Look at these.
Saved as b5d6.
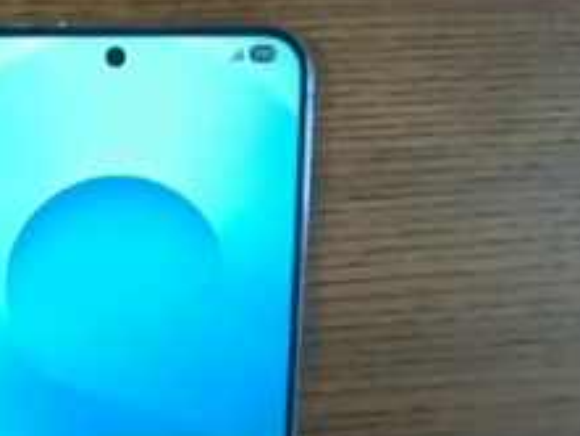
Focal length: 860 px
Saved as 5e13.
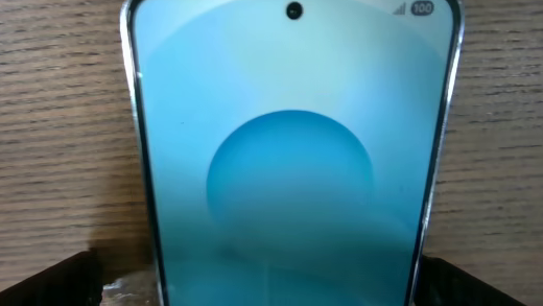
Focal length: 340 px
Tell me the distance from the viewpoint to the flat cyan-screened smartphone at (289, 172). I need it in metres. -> 0.08 m
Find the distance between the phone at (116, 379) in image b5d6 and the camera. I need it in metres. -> 0.16 m
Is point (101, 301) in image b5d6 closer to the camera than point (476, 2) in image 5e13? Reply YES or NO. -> NO
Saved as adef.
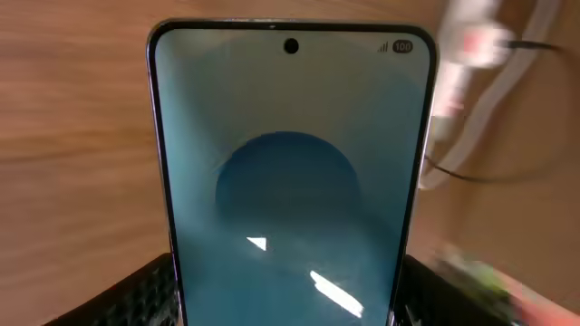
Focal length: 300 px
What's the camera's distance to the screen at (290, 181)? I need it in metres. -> 0.08 m
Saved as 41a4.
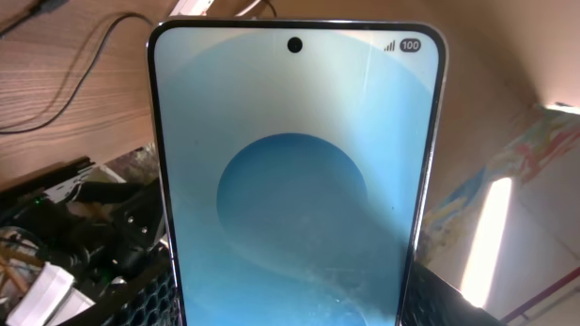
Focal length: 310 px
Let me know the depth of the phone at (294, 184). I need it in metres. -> 0.08 m
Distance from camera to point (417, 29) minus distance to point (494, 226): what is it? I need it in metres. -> -2.06 m
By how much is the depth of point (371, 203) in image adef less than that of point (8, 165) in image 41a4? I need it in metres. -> 0.33 m
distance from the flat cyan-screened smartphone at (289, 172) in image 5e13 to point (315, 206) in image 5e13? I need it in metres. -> 0.01 m
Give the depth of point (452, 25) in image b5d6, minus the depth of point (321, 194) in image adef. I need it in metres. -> 0.09 m
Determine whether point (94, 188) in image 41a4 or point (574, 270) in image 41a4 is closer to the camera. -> Point (94, 188) in image 41a4
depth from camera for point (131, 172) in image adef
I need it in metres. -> 0.20 m
